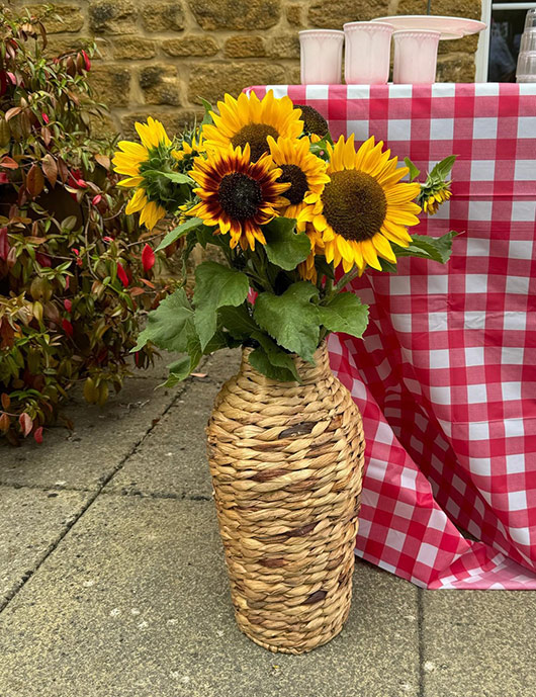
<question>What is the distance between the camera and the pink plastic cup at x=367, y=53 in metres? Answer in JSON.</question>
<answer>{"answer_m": 1.99}</answer>
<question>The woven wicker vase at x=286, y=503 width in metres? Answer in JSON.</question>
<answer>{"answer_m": 0.23}</answer>
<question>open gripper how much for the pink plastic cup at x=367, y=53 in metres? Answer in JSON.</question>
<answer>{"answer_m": 0.08}</answer>
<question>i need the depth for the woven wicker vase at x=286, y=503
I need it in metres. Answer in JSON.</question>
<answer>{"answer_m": 1.71}</answer>
